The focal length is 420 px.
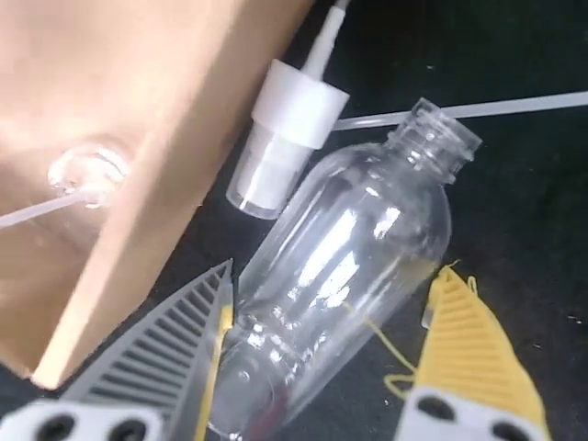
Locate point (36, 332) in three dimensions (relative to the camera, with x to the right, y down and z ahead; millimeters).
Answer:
(-86, 40, 147)

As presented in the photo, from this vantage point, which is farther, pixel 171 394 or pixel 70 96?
pixel 70 96

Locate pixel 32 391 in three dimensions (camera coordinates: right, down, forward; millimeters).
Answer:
(-139, 98, 233)

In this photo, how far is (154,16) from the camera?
0.149 metres

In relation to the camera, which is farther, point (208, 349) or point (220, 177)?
point (220, 177)

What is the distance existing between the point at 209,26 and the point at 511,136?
0.094 metres

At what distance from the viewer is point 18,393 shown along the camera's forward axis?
0.236 meters

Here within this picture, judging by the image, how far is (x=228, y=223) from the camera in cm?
16.6

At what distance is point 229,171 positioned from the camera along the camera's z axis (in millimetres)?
161

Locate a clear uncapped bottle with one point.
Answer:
[354,231]

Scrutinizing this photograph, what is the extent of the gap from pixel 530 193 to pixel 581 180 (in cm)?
1.4

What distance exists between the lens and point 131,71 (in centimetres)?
15.8

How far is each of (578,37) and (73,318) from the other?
6.37 inches

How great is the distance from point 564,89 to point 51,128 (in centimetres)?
18.6

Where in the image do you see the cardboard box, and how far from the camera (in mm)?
(111, 110), 165 mm

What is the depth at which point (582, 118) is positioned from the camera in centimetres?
12.0

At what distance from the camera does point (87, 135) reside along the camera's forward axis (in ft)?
0.564

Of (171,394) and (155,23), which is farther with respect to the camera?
(155,23)

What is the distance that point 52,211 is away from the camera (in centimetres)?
18.8
